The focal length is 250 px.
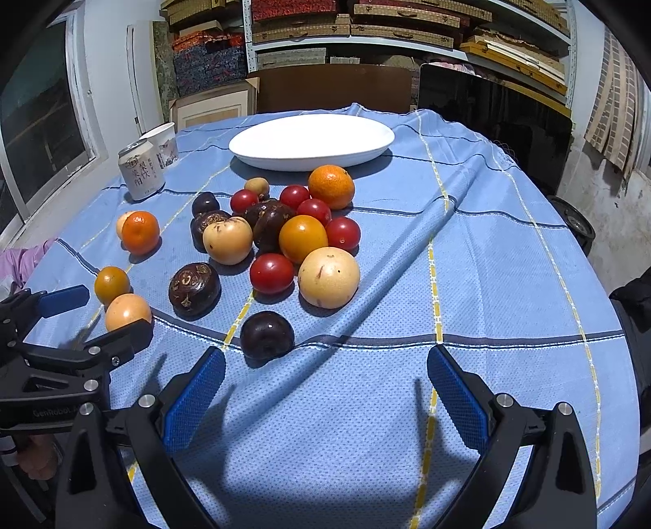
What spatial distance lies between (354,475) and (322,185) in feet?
0.741

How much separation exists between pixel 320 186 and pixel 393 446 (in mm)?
214

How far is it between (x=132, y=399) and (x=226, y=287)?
0.385ft

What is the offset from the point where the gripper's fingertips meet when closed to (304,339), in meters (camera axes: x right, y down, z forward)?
(-0.015, 0.001, 0.018)

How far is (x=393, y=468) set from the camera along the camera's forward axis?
3.91 inches

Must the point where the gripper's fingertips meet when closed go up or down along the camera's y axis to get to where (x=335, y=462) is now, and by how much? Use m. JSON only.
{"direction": "down", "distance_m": 0.059}

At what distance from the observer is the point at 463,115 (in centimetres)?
221.7

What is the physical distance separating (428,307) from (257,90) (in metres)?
1.452

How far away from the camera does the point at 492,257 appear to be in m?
0.198

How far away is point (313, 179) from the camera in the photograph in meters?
0.228

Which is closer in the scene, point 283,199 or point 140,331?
point 140,331

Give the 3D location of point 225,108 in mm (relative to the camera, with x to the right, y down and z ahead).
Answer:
(-588, -971, 1116)

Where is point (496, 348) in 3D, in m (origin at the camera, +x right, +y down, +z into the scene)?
(0.118, 0.050, 0.141)

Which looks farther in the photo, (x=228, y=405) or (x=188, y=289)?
(x=188, y=289)

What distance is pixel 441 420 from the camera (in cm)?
11.4

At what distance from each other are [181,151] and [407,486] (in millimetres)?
646

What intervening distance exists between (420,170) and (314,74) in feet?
3.812

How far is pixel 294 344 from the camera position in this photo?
15.0 cm

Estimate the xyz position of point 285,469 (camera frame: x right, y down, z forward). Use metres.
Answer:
(-0.022, 0.100, 0.101)

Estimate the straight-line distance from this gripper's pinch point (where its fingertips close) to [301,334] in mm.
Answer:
34

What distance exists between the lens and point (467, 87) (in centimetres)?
198.3

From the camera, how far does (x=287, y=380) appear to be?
12.8cm

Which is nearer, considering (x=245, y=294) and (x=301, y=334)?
(x=301, y=334)

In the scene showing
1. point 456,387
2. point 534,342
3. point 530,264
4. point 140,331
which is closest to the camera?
point 456,387

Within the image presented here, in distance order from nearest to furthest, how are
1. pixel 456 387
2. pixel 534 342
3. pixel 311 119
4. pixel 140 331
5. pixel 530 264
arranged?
pixel 456 387 → pixel 140 331 → pixel 534 342 → pixel 530 264 → pixel 311 119

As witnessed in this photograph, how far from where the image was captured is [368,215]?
24.5cm

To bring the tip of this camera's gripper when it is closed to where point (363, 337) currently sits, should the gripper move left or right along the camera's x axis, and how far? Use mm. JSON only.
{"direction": "right", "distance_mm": 22}
